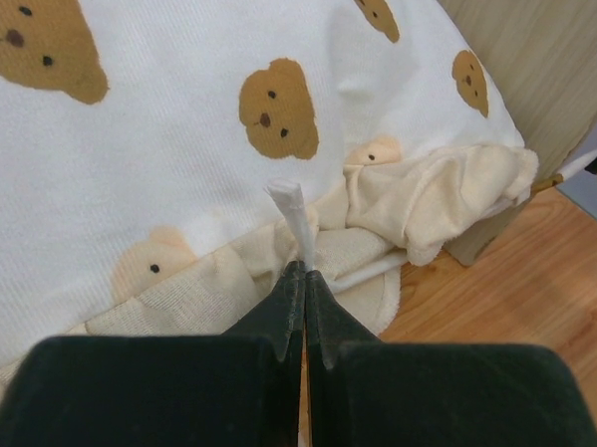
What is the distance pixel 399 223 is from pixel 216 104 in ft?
0.29

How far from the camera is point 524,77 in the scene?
0.26m

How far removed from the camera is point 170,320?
121 millimetres

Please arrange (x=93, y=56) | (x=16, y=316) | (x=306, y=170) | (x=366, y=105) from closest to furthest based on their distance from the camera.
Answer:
(x=16, y=316)
(x=93, y=56)
(x=306, y=170)
(x=366, y=105)

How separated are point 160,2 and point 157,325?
0.377 feet

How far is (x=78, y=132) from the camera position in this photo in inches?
4.81

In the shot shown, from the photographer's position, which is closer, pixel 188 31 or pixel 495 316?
pixel 188 31

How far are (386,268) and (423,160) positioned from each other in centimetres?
5.4

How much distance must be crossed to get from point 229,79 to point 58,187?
70 mm

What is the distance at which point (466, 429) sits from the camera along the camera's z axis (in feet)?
0.10

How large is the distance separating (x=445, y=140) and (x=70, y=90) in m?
0.17

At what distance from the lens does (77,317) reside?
0.11 metres

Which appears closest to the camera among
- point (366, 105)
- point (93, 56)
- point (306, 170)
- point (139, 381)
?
point (139, 381)

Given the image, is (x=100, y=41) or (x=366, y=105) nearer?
(x=100, y=41)

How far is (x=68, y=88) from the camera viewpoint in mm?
123

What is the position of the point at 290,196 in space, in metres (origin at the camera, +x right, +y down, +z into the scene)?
(-0.002, -0.009, 0.125)

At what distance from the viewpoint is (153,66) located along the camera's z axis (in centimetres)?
13.7

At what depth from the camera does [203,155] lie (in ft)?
0.46

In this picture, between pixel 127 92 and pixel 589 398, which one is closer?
pixel 127 92

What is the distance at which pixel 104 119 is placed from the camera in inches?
4.97

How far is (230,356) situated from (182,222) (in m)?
0.11

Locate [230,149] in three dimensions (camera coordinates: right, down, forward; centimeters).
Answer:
(-2.5, -2.7, 14.4)

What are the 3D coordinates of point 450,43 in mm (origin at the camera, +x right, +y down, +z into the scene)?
(86, -101, 216)
